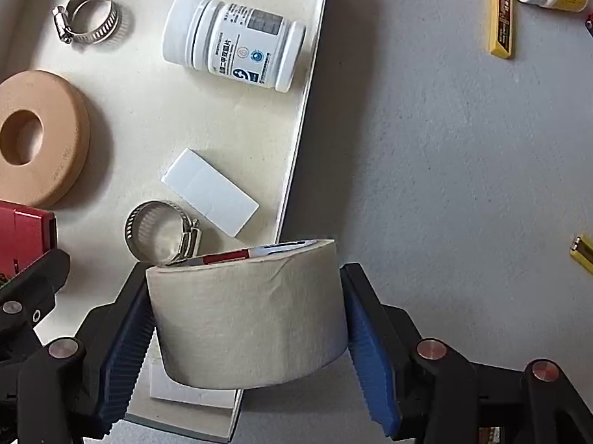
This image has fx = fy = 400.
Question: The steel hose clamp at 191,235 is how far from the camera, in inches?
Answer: Roughly 7.8 in from the viewpoint.

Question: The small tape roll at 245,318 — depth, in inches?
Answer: The small tape roll at 245,318 sits about 3.2 in away.

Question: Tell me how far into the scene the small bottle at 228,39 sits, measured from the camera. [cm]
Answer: About 18.1 cm from the camera.

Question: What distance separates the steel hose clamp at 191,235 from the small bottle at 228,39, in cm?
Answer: Just about 9.8 cm.

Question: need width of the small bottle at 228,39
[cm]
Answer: I'd put it at 3.6 cm.

